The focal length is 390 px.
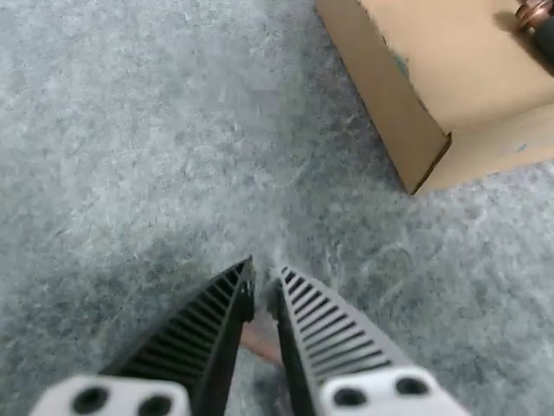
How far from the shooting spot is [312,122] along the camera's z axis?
216mm

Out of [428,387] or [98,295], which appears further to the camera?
[98,295]

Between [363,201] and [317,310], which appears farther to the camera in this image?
[363,201]

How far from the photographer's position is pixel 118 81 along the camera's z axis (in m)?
0.233

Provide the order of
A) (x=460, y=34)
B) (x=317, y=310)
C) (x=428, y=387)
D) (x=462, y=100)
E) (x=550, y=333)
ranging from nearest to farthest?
(x=428, y=387)
(x=317, y=310)
(x=550, y=333)
(x=462, y=100)
(x=460, y=34)

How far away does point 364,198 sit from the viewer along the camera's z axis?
0.196 m

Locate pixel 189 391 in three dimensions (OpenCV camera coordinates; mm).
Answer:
(-17, 36, 76)

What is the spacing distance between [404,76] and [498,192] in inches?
3.16

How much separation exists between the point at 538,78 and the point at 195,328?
0.236m

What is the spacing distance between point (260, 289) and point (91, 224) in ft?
0.301

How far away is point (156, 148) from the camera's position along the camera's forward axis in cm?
21.2

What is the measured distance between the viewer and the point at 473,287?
0.175 metres

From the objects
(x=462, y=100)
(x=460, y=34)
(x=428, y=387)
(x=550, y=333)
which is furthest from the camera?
(x=460, y=34)

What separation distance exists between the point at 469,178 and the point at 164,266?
15.4 centimetres

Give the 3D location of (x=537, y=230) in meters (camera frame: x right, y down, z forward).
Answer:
(0.123, 0.011, 0.186)

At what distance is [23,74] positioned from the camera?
23.8 centimetres

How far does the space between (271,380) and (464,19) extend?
0.776 ft

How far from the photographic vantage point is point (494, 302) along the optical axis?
0.172 meters

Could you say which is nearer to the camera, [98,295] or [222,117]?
[98,295]

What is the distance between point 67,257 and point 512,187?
22.1cm

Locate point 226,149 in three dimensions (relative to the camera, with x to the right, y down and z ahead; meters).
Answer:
(-0.027, -0.032, 0.211)

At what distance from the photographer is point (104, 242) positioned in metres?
0.191

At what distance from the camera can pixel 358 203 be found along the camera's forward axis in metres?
0.195
